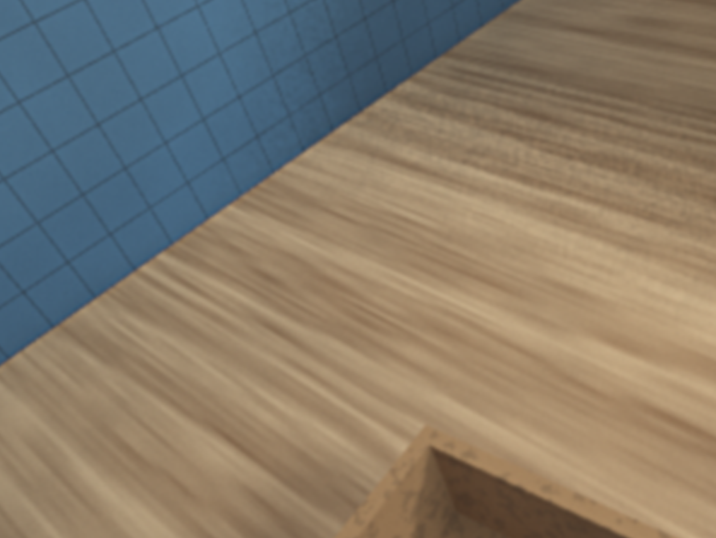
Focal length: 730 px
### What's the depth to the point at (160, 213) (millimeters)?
I'd say 385 millimeters.

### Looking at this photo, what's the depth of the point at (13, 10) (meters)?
0.322 meters or so.

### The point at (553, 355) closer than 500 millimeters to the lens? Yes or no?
Yes.

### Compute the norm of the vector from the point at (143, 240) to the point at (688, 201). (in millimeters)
The distance is about 256 millimeters.

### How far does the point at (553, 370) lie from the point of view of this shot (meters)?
The camera is 0.214 meters from the point at (553, 370).

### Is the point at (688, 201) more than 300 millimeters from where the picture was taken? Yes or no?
No.

